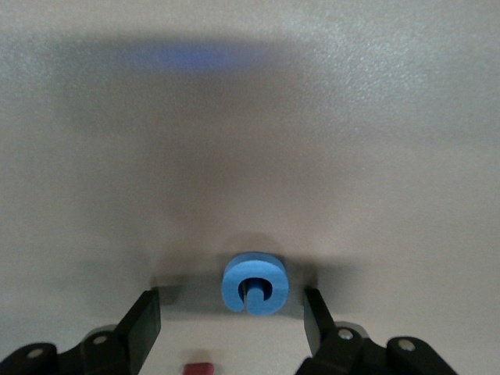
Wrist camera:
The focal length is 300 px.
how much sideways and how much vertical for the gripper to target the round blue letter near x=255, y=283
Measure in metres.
Translate 0.013 m right and 0.019 m up.
